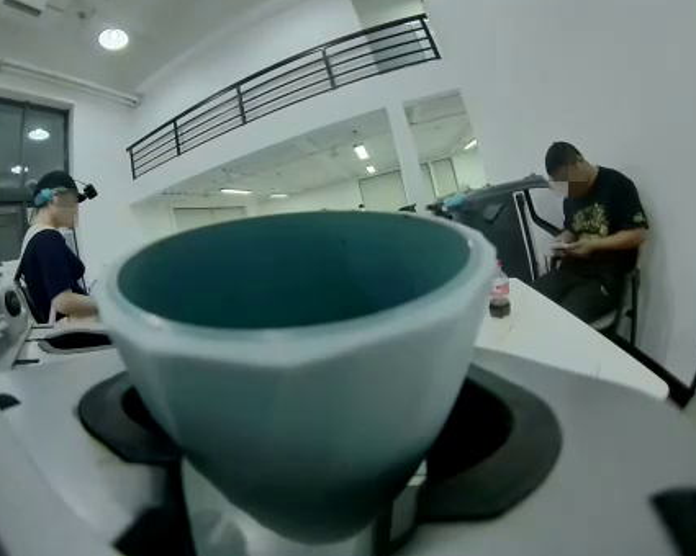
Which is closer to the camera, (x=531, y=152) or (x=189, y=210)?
(x=531, y=152)

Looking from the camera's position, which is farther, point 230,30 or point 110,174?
point 110,174

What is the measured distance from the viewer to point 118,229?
3.805 meters

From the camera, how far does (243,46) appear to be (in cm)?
288.3

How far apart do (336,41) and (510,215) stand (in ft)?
11.437

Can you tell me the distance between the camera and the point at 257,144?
10.462ft

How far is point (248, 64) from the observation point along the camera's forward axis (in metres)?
2.963

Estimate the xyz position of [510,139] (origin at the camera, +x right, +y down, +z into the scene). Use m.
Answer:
(1.495, -1.132, 1.823)

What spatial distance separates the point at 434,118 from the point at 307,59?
2.372 metres

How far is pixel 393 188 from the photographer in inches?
261.52

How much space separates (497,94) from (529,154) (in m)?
0.661

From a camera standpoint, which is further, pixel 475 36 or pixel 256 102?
pixel 256 102

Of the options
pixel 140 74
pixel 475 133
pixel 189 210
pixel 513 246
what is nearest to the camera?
pixel 513 246

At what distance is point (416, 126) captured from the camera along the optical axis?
396.8 cm

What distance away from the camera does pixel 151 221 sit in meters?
4.599

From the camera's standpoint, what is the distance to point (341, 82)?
111.55 inches

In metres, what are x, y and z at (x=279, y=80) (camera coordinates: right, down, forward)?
(-0.999, -3.049, 2.953)

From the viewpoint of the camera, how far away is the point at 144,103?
3.528 metres

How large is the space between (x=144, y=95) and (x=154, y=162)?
75.87 inches

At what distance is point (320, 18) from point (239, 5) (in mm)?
1590

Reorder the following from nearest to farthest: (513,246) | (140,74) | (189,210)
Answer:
1. (513,246)
2. (140,74)
3. (189,210)

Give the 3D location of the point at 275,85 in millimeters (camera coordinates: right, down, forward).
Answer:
(-1058, -2981, 2986)

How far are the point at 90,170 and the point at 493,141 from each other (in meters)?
6.741
